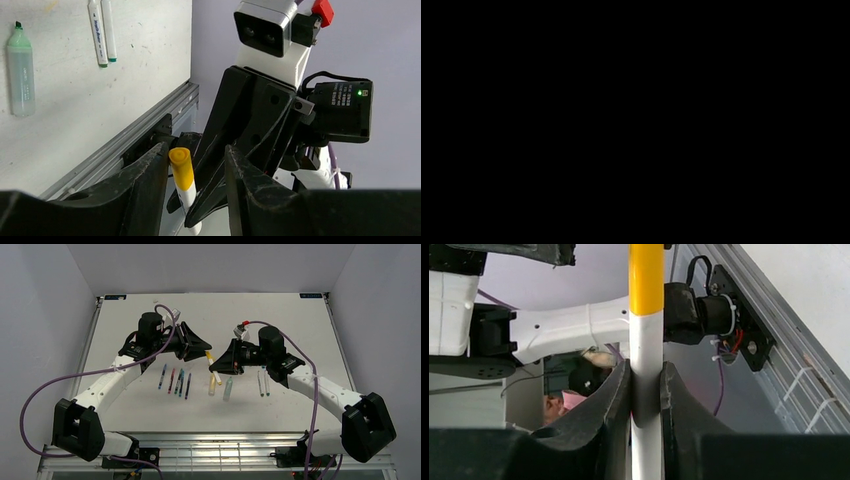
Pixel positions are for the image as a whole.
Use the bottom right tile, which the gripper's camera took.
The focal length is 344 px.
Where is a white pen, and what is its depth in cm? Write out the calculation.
Pixel: (645, 344)
Endpoints: (630, 362), (663, 361)
Span in the image = √((663 - 630)² + (362 - 361)²) = 33 px
Physical span ≈ 1.2 cm
Distance from the camera = focal length × physical span / span in the image = 344 × 1.2 / 33 = 12.5 cm
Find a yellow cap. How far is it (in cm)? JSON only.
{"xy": [646, 264], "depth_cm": 11.2}
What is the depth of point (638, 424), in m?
0.14
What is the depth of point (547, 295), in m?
0.81
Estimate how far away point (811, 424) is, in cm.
40.3
